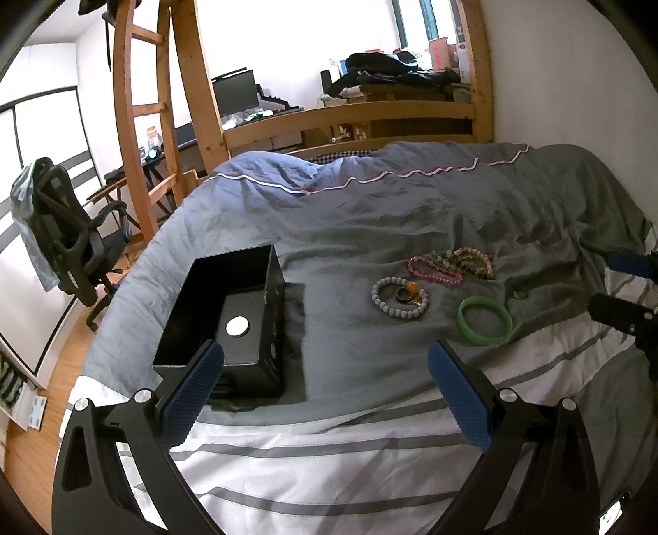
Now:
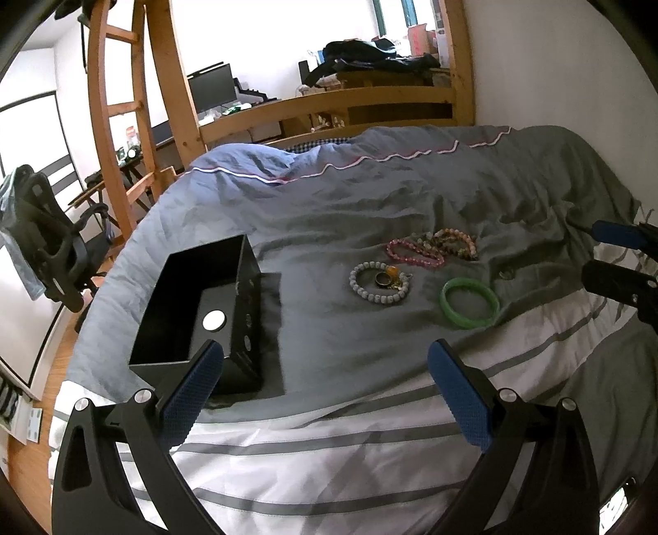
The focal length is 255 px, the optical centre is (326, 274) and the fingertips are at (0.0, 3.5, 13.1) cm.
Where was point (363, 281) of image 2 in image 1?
[385, 296]
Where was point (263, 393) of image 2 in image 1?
[285, 399]
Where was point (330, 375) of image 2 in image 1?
[351, 385]
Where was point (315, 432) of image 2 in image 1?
[334, 438]
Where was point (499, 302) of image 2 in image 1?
[512, 321]
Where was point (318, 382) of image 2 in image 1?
[340, 390]
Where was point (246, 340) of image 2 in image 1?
[272, 348]
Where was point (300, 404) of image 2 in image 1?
[321, 411]
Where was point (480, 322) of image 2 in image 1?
[493, 339]
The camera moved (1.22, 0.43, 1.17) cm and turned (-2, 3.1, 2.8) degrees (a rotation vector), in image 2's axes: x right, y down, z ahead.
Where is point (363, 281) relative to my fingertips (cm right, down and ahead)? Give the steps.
In image 1: (385, 296)
Lens distortion: small
Without the rotation = (385, 296) rotated by (2, -3.1, -2.8) degrees = (371, 284)
Parallax in x = 371 - 363 = 8 px, too small to triangulate
Estimated depth: about 30.2 cm
Right of the camera = (x - centre x) * depth / focal length = (363 - 326) * 30.2 / 255 = 4.4 cm
Down from the camera = (y - centre y) * depth / focal length = (281 - 274) * 30.2 / 255 = 0.8 cm
Offset = (right, down, depth) - fingertips = (4.4, 0.8, 30.2) - (0.0, 3.5, 13.1) = (4.4, -2.7, 17.1) cm
Would closing now pinch that exact spot? no
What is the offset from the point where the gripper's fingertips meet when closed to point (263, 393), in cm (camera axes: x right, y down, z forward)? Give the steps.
In image 1: (285, 399)
Lens distortion: too large to triangulate
Estimated depth: about 21.1 cm
Right of the camera: about -5.8 cm
Down from the camera: about 11.0 cm
Offset = (right, down, depth) - fingertips = (-5.8, 11.0, 21.1) - (0.0, 3.5, 13.1) = (-5.8, 7.5, 8.0) cm
Would closing now pinch that exact spot? no
